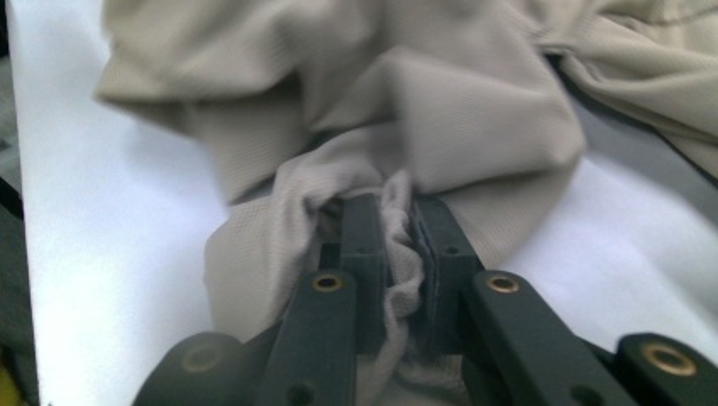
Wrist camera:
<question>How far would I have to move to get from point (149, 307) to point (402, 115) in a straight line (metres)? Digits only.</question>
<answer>0.091</answer>
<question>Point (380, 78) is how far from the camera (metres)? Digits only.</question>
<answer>0.098</answer>
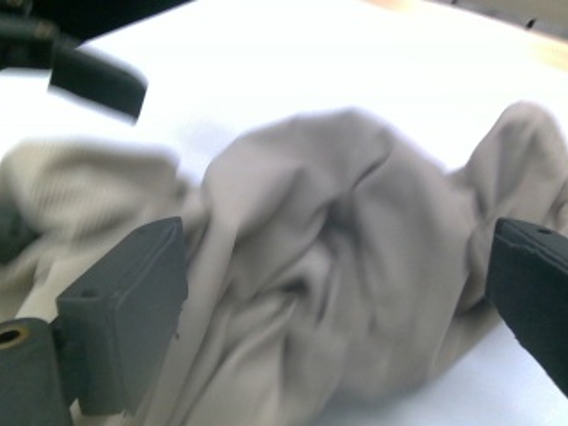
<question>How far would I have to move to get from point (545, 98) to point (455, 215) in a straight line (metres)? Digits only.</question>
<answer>0.219</answer>
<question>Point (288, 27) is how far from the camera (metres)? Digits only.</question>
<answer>0.395</answer>
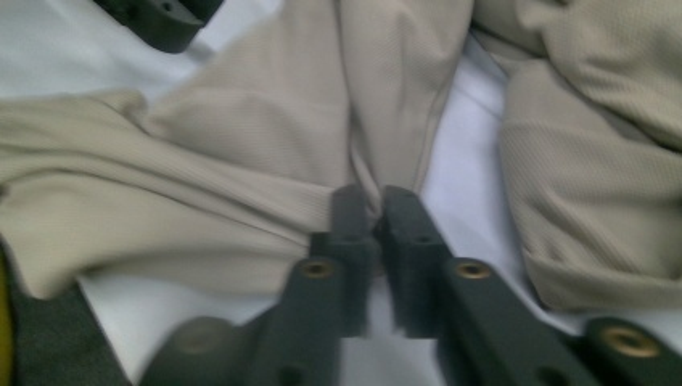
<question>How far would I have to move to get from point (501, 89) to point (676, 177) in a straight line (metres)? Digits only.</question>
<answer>0.070</answer>
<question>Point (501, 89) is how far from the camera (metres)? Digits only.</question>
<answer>0.143</answer>
